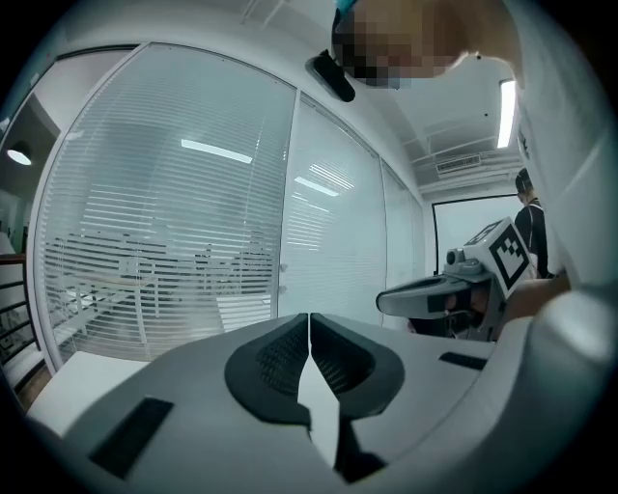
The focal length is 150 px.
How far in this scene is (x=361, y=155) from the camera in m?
1.14

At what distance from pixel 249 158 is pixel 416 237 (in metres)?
2.65

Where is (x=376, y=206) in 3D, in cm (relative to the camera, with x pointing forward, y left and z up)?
(123.1, -60.8, 35.3)

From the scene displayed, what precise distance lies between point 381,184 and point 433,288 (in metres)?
1.52

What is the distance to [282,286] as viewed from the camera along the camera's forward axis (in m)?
0.63

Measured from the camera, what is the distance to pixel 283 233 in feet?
2.15

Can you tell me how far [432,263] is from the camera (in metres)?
2.50

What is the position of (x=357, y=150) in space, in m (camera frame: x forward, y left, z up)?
(1.114, -0.428, 0.846)

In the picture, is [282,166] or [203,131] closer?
[203,131]

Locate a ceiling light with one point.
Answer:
(506, 111)

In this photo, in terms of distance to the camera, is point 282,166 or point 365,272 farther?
point 365,272

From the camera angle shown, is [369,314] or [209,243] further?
[369,314]

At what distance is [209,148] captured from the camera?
451mm

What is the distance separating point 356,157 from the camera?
1.09 metres

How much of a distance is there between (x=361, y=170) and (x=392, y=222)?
2.284 ft

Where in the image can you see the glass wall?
[217, 150]

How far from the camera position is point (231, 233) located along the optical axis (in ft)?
1.69

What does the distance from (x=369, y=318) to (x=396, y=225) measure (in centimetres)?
107.3

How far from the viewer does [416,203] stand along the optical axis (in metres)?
2.35
